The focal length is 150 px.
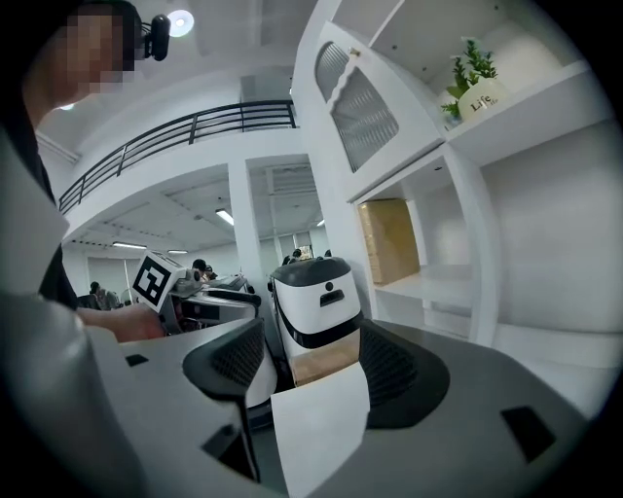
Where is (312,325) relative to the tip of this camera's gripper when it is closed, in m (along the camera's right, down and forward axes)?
(0.014, 0.400, 0.682)

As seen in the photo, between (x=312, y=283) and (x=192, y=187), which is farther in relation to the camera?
(x=192, y=187)

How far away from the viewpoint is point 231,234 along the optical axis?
4.683 m

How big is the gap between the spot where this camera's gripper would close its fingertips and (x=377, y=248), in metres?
0.311

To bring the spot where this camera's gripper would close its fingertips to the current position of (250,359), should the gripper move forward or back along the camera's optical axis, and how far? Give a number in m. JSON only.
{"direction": "back", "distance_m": 0.035}

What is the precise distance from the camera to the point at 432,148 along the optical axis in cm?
16.8

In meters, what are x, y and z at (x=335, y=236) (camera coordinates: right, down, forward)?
(0.222, -0.094, 1.367)

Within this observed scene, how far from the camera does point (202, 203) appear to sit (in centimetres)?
257.7

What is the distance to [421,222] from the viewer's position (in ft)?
1.520

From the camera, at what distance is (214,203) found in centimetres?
273.4

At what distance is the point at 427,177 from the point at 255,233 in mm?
1508

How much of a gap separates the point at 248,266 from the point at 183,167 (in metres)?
1.491

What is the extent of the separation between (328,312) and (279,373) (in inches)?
33.51

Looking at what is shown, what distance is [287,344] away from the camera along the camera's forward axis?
867 mm

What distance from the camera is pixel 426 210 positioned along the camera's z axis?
1.400ft

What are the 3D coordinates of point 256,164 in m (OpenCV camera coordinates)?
(-0.707, -1.053, 1.684)

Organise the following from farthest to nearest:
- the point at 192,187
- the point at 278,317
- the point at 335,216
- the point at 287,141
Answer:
the point at 192,187 → the point at 287,141 → the point at 335,216 → the point at 278,317

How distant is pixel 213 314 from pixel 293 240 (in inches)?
218.11

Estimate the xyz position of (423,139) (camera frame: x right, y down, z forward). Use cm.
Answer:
(18.0, -17.2, 17.0)

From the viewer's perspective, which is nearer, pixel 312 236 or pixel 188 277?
pixel 188 277

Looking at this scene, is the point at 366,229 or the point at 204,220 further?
the point at 204,220

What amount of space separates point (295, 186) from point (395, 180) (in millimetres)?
2854

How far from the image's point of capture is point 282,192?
2.962 m

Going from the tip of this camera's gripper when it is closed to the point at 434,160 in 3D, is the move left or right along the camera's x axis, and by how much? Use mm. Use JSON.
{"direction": "right", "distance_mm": 209}

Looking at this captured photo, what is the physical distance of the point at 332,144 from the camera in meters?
0.417

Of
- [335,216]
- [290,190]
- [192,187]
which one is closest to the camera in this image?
[335,216]

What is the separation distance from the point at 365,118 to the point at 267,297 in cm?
153.5
